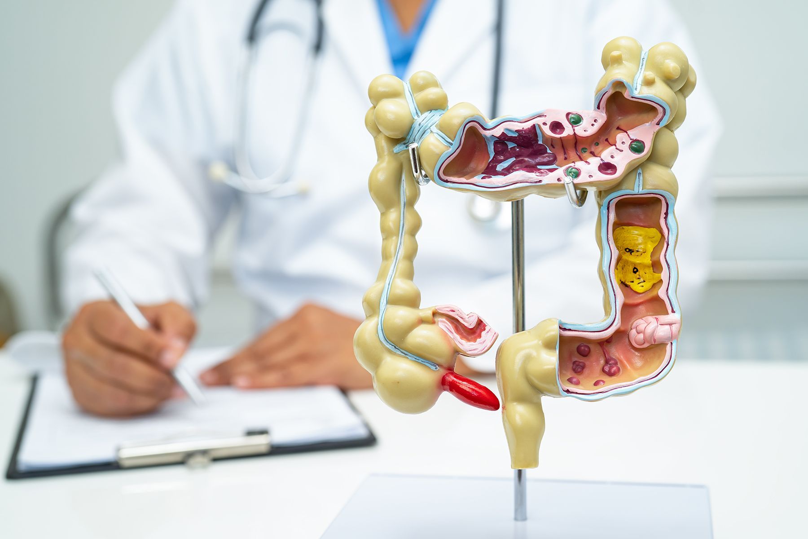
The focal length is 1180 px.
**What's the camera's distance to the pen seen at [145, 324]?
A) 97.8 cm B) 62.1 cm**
A

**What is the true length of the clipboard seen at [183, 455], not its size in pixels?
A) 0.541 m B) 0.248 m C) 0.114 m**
B

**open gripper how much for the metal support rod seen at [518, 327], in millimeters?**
5 mm.

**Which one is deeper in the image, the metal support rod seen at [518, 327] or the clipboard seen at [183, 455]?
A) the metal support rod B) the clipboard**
B

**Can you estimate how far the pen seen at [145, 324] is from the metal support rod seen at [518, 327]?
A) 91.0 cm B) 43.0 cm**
B

